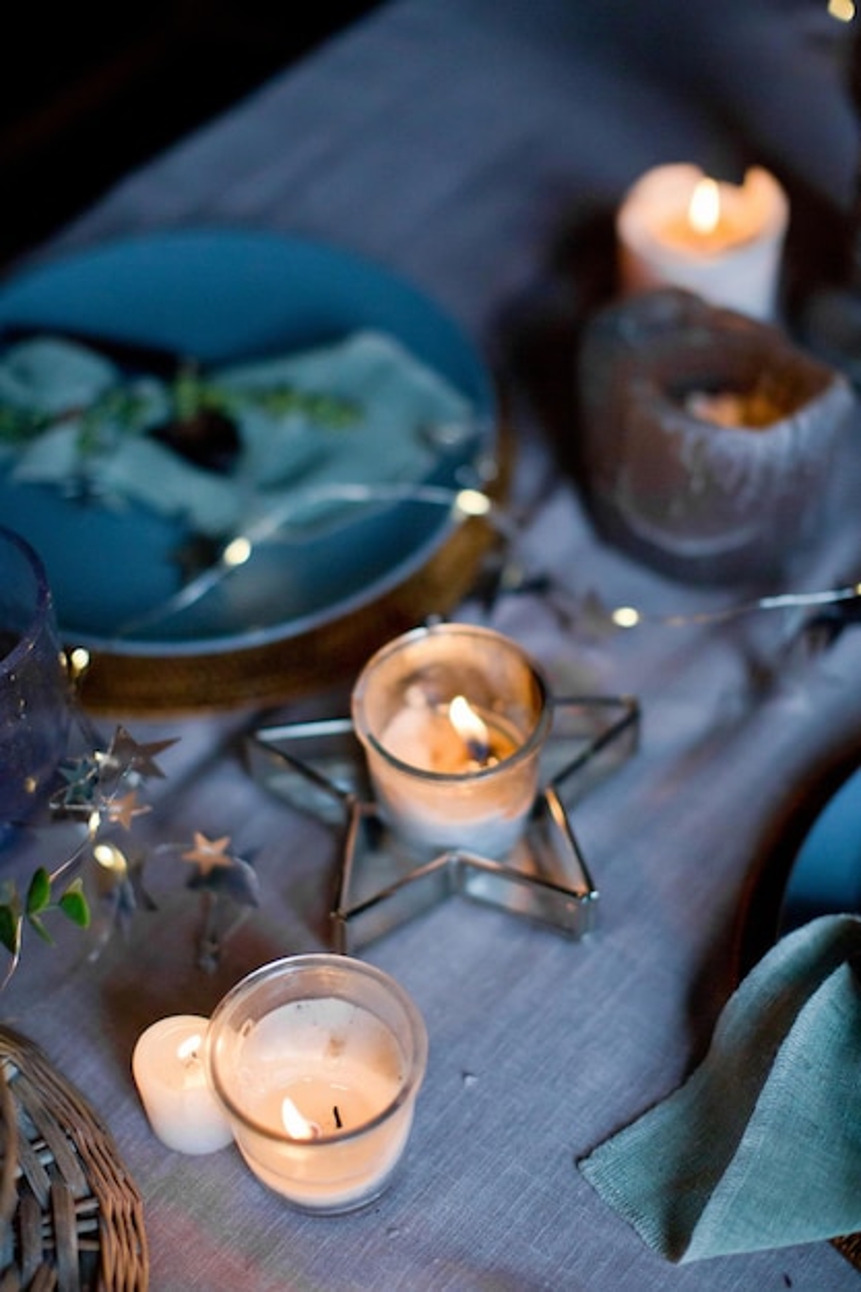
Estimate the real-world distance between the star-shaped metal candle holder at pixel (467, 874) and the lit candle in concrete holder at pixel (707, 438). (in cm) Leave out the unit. 17.8
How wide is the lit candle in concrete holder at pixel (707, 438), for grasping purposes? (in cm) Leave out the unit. 11.7
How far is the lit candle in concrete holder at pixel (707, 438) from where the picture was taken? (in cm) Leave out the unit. 78.8
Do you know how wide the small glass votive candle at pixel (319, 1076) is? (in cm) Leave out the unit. 6.4
